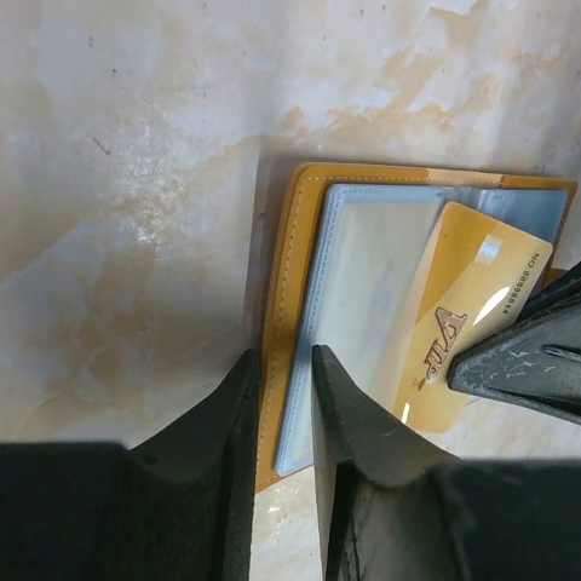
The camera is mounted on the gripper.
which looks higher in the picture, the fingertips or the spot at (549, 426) In the picture, the fingertips appear higher than the spot at (549, 426).
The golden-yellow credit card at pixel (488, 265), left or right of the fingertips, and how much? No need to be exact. 0.07 metres right, approximately.
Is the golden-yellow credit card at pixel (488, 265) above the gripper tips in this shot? Yes.
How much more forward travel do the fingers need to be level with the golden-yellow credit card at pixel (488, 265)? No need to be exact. Estimated 0.04 metres.
